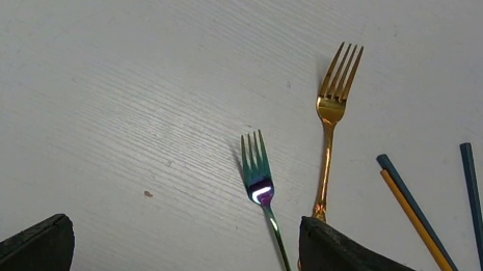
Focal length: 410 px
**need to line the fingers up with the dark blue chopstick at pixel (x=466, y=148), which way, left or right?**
right

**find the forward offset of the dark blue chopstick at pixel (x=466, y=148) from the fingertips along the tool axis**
~17.9 centimeters

